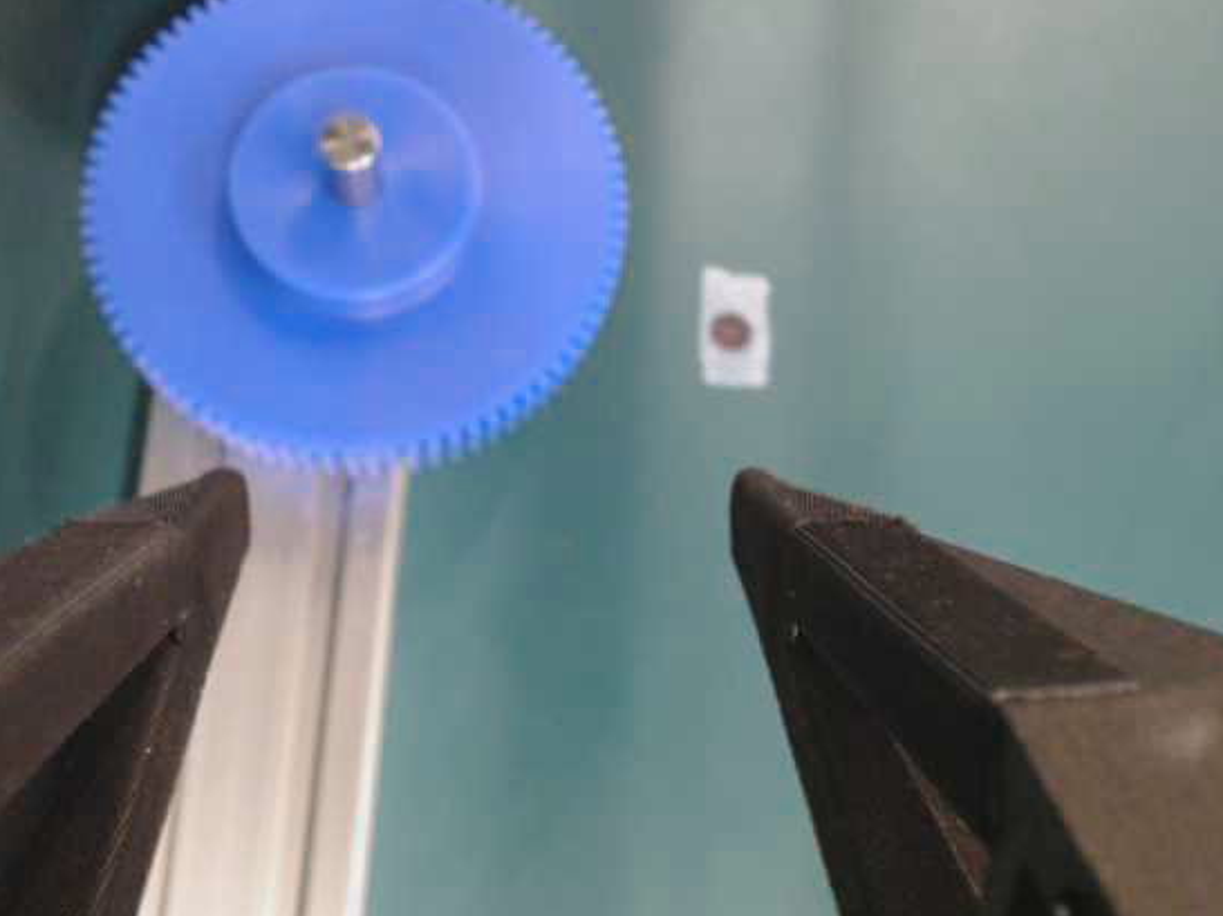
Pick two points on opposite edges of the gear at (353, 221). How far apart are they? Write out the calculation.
Actual span ~ 12.1 cm
Opposite edges: (83, 221), (626, 221)
Apparent span = 626 - 83 = 543 px
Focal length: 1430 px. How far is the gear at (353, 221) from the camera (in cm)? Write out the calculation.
Depth = focal length * actual span / apparent span = 1430 * 12.1 / 543 = 31.9 cm
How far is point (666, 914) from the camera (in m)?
0.331
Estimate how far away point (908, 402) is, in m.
0.370
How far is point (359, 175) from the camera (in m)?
0.294
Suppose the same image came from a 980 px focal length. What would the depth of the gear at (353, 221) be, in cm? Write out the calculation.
Depth = focal length * actual span / apparent span = 980 * 12.1 / 543 = 21.8 cm
